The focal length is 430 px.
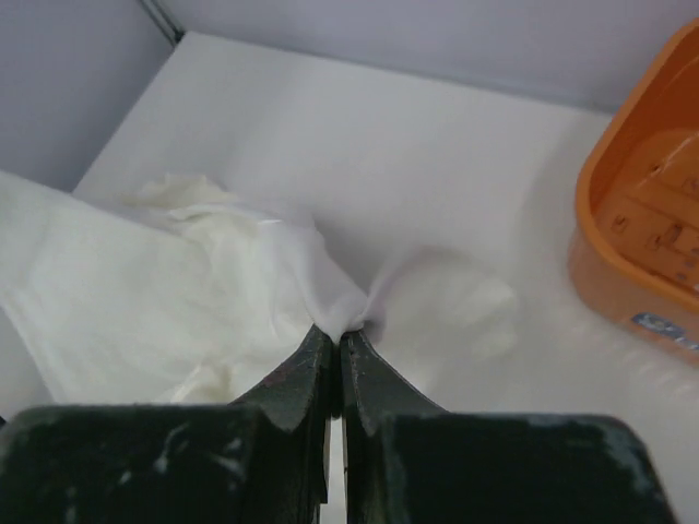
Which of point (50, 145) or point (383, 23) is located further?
point (50, 145)

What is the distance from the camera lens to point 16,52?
25.65 inches

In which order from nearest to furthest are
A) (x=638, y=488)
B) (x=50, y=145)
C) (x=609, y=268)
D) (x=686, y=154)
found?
1. (x=638, y=488)
2. (x=609, y=268)
3. (x=686, y=154)
4. (x=50, y=145)

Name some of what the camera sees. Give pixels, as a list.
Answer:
- cloth [164,295]

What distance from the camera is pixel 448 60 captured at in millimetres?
601

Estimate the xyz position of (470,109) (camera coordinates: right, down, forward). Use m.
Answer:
(0.167, -0.216, 0.590)

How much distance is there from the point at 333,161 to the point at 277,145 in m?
0.10

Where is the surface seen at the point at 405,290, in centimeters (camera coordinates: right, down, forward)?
(6.8, 3.0, 51.4)

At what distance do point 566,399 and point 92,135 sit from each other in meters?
0.88

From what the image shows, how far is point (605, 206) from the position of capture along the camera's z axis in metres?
0.48

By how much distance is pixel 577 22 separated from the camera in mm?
467

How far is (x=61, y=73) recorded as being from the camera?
71.4cm

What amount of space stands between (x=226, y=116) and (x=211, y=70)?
125 mm

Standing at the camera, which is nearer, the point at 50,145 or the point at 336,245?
the point at 336,245

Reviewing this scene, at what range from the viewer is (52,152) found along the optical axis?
746mm

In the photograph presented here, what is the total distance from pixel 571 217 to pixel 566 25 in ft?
0.71

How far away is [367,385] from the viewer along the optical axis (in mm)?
86

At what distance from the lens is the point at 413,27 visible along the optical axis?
0.58 metres
